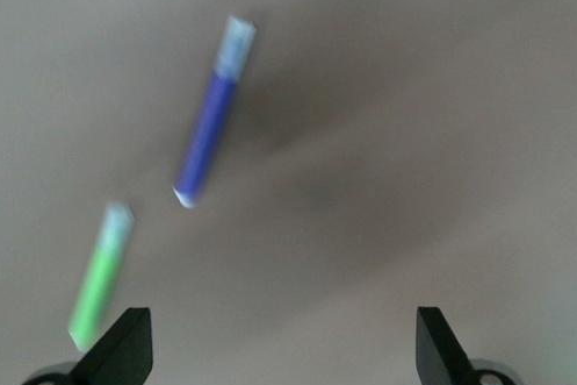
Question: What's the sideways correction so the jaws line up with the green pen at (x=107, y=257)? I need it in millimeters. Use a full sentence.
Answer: For the fingers to line up with the green pen at (x=107, y=257), the hand should shift 143 mm to the left.

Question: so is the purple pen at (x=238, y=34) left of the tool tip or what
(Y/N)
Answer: Y

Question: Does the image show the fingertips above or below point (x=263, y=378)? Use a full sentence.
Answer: In the image, the fingertips are above point (x=263, y=378).

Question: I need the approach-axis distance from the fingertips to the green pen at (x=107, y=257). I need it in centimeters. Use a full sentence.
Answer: The axial distance from the jaws to the green pen at (x=107, y=257) is 16.6 cm.

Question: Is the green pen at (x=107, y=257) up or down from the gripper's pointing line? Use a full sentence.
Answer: To aim directly at the green pen at (x=107, y=257), the end effector must shift, in its own frame, down.

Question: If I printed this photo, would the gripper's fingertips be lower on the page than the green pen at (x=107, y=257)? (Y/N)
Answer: Y.

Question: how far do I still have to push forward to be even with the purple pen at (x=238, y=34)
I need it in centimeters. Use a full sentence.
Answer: Along where the gripper points, the separation between its tips and the purple pen at (x=238, y=34) is 12.4 cm.

